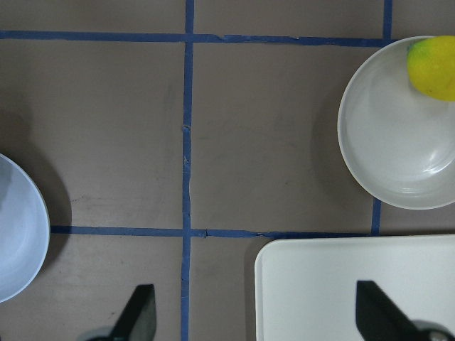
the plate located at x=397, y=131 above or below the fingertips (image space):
above
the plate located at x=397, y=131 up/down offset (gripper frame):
up by 8.4cm
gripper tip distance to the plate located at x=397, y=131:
32.9cm
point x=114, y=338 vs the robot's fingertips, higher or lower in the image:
lower
